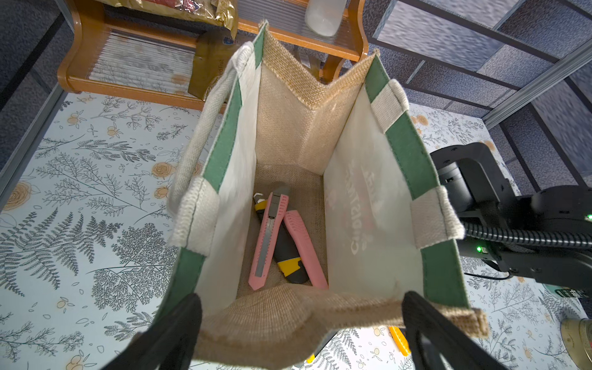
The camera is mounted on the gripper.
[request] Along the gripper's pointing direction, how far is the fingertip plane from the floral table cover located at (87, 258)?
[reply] 0.140 m.
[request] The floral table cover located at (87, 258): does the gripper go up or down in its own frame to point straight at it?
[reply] Down.
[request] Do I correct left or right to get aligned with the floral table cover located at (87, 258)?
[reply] Left.
